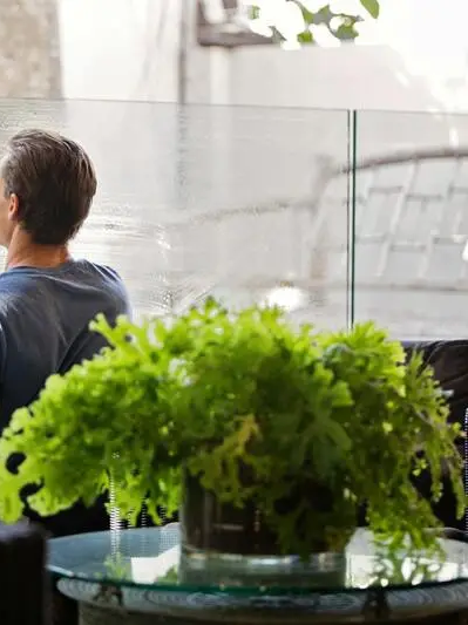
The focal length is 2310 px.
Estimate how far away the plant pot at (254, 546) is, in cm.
231.5
